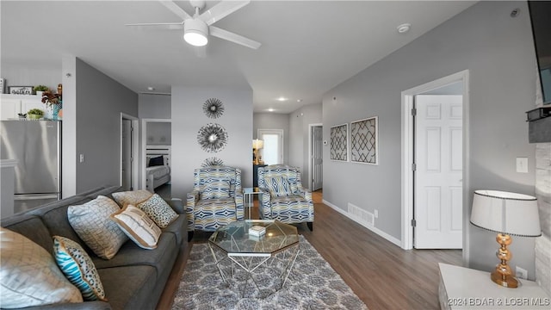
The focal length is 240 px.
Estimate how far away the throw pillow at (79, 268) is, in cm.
117.0
